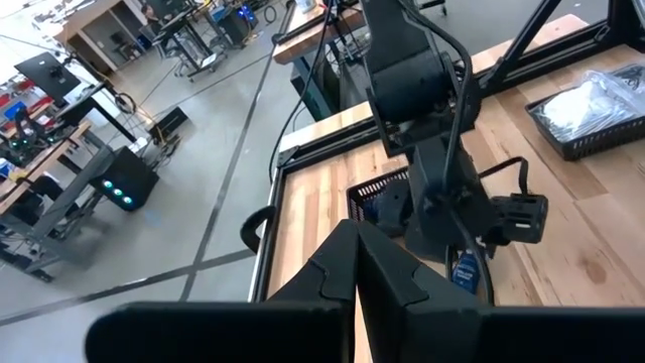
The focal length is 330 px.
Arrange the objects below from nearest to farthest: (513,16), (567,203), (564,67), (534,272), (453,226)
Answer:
1. (453,226)
2. (534,272)
3. (567,203)
4. (564,67)
5. (513,16)

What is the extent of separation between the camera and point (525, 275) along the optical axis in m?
0.41

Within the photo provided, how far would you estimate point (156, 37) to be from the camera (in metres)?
5.49

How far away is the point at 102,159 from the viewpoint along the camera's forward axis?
11.131ft

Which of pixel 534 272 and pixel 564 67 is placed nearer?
pixel 534 272

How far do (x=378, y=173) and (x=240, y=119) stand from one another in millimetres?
3467

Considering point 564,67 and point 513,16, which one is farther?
point 513,16

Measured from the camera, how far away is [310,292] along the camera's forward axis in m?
0.06

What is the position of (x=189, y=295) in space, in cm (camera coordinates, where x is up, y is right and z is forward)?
(-71.5, -86.4, 208.3)

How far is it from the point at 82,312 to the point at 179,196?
3.960ft

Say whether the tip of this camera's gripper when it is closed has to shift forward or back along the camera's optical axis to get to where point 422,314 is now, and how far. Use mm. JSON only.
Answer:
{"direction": "back", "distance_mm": 57}

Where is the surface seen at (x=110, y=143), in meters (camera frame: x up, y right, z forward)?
(0.551, -2.902, 4.381)

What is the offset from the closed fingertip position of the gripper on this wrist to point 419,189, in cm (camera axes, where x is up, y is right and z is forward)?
(1.5, 6.7, 15.6)

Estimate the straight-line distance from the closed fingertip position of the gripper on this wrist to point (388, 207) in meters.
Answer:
0.33

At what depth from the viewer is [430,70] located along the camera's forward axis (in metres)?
0.27

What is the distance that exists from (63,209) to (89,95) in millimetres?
1583

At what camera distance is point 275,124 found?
327.9 cm

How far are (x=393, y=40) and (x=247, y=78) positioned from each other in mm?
4960

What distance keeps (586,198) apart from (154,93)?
648.0 cm

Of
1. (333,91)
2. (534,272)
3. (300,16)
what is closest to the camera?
(534,272)

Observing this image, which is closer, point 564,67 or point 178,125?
point 564,67

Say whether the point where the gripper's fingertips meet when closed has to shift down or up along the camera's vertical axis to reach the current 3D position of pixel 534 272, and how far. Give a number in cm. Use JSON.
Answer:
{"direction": "down", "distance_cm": 9.3}

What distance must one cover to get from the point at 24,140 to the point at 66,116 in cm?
52.5

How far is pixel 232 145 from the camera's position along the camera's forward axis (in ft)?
11.27

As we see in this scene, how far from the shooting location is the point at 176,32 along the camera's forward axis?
5.68 meters

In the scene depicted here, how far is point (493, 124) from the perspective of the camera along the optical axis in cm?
61.9

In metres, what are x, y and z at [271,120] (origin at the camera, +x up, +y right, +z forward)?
(0.667, -0.555, 3.415)
